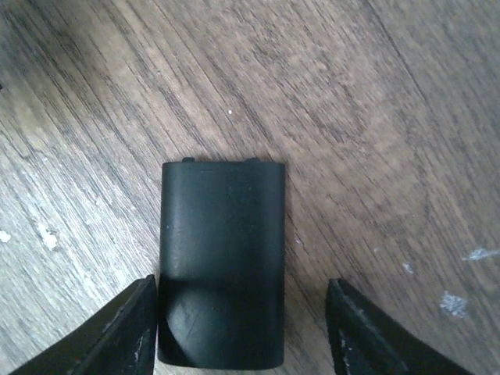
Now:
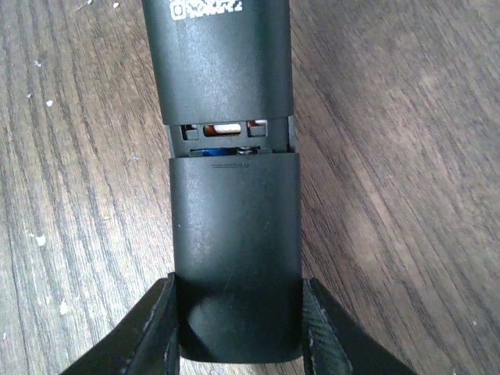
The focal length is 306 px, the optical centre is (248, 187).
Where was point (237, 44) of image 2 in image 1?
out of view
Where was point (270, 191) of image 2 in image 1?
moved
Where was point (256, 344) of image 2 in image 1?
moved
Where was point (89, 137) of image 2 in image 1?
out of view
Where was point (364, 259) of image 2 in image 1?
[119, 74]
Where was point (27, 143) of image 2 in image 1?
out of view
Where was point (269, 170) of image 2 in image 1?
moved
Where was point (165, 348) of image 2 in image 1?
on the gripper
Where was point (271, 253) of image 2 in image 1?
moved
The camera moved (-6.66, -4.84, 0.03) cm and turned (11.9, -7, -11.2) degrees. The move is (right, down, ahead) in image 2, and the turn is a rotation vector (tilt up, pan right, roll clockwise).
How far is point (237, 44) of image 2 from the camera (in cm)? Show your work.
In image 1: out of view, so can't triangulate
Estimated depth ≈ 7.8 cm
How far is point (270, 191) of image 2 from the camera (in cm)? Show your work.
In image 1: it moved, so can't triangulate
Estimated depth ≈ 8.5 cm
